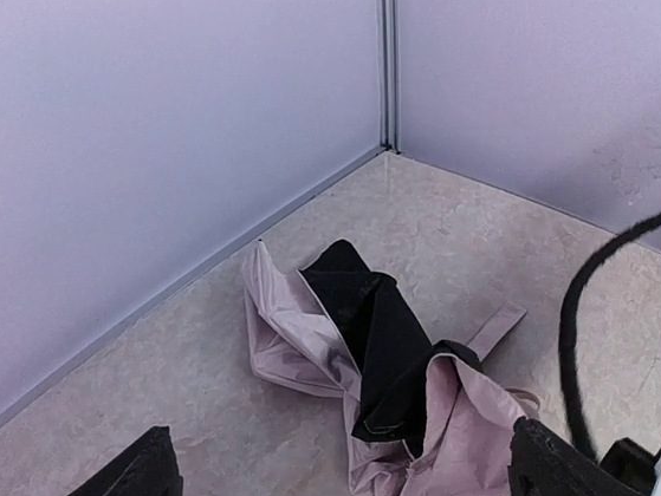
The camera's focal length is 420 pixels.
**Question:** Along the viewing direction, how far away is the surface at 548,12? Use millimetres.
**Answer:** 557 millimetres

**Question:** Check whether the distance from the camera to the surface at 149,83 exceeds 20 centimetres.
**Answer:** yes

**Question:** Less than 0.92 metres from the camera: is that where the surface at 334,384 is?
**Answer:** yes

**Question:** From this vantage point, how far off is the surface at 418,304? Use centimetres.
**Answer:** 53.3 centimetres

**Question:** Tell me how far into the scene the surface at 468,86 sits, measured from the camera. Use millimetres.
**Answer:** 743 millimetres

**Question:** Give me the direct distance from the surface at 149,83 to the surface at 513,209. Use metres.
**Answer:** 0.606 metres

